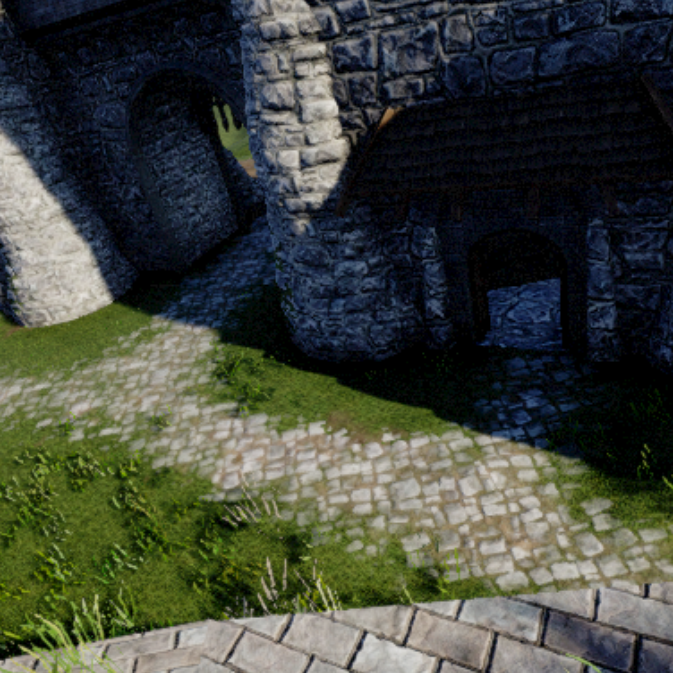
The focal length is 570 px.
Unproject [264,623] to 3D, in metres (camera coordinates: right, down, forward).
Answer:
(-0.36, 1.41, 2.85)

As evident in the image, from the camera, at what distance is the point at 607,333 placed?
36.6 feet

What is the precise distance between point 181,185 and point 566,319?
1442 centimetres

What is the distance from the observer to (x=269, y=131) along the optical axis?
11.5m

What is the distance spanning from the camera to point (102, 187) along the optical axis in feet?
66.2

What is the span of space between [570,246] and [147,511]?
9.33 meters

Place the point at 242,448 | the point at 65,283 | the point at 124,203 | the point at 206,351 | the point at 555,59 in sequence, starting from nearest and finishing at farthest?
the point at 555,59, the point at 242,448, the point at 206,351, the point at 65,283, the point at 124,203

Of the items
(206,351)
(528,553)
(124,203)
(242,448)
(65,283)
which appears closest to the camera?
(528,553)

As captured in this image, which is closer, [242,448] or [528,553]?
[528,553]

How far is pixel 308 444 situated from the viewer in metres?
11.3

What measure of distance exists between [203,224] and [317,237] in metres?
10.6

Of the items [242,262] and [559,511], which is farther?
[242,262]

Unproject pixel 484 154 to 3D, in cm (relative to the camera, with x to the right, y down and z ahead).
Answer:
(253, -313, 978)

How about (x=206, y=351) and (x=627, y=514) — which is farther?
(x=206, y=351)

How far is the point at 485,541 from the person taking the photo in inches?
341

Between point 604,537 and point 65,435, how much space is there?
11445 mm

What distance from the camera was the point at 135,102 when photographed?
17.2 m

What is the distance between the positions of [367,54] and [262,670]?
10205 millimetres

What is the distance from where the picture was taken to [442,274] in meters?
12.2

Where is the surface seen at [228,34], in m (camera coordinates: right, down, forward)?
(-2.86, -7.95, 14.83)

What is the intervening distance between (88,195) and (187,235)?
3576 mm

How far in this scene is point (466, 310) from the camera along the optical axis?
12386 millimetres

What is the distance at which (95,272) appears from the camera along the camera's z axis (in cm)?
1933
